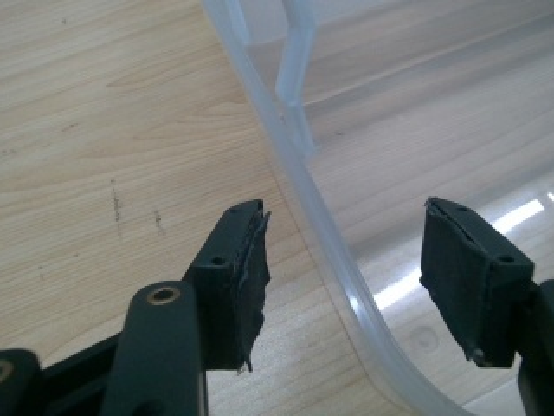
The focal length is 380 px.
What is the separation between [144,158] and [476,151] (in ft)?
0.633

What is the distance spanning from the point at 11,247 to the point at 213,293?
0.193m

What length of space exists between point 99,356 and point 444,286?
0.074 m

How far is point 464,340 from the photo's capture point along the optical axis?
7.8 cm

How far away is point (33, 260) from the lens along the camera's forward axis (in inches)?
8.23

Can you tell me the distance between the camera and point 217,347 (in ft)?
0.251

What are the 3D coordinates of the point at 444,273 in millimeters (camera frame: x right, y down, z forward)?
(40, 16, 87)

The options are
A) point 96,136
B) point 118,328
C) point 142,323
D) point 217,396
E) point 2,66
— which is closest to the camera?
point 142,323

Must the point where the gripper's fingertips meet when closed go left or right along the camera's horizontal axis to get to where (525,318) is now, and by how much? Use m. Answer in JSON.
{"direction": "right", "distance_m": 0.028}

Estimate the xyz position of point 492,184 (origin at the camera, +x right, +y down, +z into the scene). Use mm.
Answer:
(115, -12, 191)

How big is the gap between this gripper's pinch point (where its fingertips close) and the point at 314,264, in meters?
0.076

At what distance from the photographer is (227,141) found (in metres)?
0.229

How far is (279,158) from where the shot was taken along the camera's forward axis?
0.717 ft

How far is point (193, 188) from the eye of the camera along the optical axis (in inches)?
8.54

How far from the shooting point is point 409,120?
0.218 meters

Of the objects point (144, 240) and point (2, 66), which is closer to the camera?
point (144, 240)

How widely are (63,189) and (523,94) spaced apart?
0.918 ft

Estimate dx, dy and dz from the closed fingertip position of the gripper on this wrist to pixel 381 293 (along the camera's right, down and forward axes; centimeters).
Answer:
(3.1, 3.3, 6.1)

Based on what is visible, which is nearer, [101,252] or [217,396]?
[217,396]

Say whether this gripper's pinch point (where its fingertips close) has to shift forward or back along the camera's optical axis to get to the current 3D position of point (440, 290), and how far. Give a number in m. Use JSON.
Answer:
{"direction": "back", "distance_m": 0.023}

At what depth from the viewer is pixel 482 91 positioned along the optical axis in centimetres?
22.1

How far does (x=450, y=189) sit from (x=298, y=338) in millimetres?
110

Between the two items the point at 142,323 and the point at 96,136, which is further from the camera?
the point at 96,136

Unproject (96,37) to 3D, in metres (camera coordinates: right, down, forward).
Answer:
(-0.136, -0.129, 0.293)

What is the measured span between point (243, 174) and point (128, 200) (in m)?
0.066

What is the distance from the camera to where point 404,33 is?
0.253 m

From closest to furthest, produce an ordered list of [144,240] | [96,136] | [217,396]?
[217,396] → [144,240] → [96,136]
